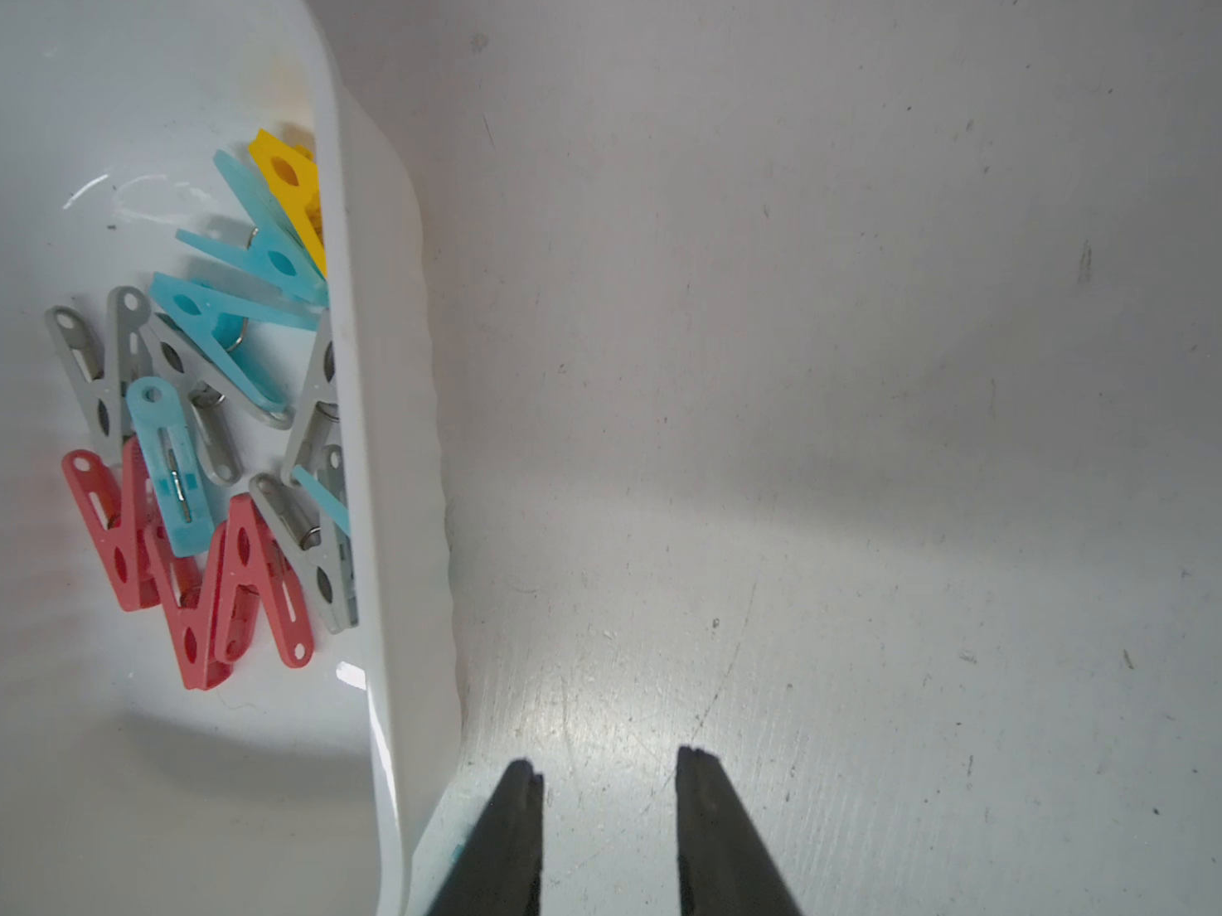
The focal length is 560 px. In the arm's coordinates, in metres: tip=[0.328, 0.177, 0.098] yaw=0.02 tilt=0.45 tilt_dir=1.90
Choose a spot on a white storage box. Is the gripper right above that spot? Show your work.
White storage box: pixel (1, 99)
Spot straight below the gripper: (600, 610)
Offset right in the picture ≈ -0.172 m
Offset up in the picture ≈ 0.140 m
Picture right, in the arm's axes = (cos(yaw), sin(yaw)) = (cos(0.02), sin(0.02)) = (1.000, 0.020)
Picture up, in the arm's axes = (-sin(yaw), cos(yaw)) = (-0.020, 1.000)
Move = offset right * picture right + offset up * picture up = -0.172 * (1.000, 0.020) + 0.140 * (-0.020, 1.000) = (-0.175, 0.137) m
Target = tip + move = (0.328, 0.177) + (-0.175, 0.137) = (0.153, 0.314) m
Length of the move = sqrt((-0.175)^2 + 0.137^2) = 0.222 m
Lined up (within 0.02 m)? 0.222 >= 0.02, so no
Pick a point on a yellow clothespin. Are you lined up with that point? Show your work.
Yellow clothespin: pixel (288, 165)
Spot straight below the gripper: (600, 610)
Offset right in the picture ≈ -0.094 m
Offset up in the picture ≈ 0.128 m
Picture right, in the arm's axes = (cos(yaw), sin(yaw)) = (cos(0.02), sin(0.02)) = (1.000, 0.020)
Picture up, in the arm's axes = (-sin(yaw), cos(yaw)) = (-0.020, 1.000)
Move = offset right * picture right + offset up * picture up = -0.094 * (1.000, 0.020) + 0.128 * (-0.020, 1.000) = (-0.097, 0.126) m
Target = tip + move = (0.328, 0.177) + (-0.097, 0.126) = (0.231, 0.303) m
Length of the move = sqrt((-0.097)^2 + 0.126^2) = 0.159 m
Lined up (within 0.02 m)? 0.159 >= 0.02, so no
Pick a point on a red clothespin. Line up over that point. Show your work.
Red clothespin: pixel (117, 507)
Spot straight below the gripper: (600, 610)
Offset right in the picture ≈ -0.162 m
Offset up in the picture ≈ 0.027 m
Picture right, in the arm's axes = (cos(yaw), sin(yaw)) = (cos(0.02), sin(0.02)) = (1.000, 0.020)
Picture up, in the arm's axes = (-sin(yaw), cos(yaw)) = (-0.020, 1.000)
Move = offset right * picture right + offset up * picture up = -0.162 * (1.000, 0.020) + 0.027 * (-0.020, 1.000) = (-0.163, 0.024) m
Target = tip + move = (0.328, 0.177) + (-0.163, 0.024) = (0.165, 0.201) m
Length of the move = sqrt((-0.163)^2 + 0.024^2) = 0.165 m
Lined up already (within 0.02 m)? 0.165 >= 0.02, so no
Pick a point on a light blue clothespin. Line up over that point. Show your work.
Light blue clothespin: pixel (150, 397)
Spot straight below the gripper: (600, 610)
Offset right in the picture ≈ -0.143 m
Offset up in the picture ≈ 0.062 m
Picture right, in the arm's axes = (cos(yaw), sin(yaw)) = (cos(0.02), sin(0.02)) = (1.000, 0.020)
Picture up, in the arm's axes = (-sin(yaw), cos(yaw)) = (-0.020, 1.000)
Move = offset right * picture right + offset up * picture up = -0.143 * (1.000, 0.020) + 0.062 * (-0.020, 1.000) = (-0.144, 0.059) m
Target = tip + move = (0.328, 0.177) + (-0.144, 0.059) = (0.184, 0.236) m
Length of the move = sqrt((-0.144)^2 + 0.059^2) = 0.156 m
Lined up already (within 0.02 m)? 0.156 >= 0.02, so no
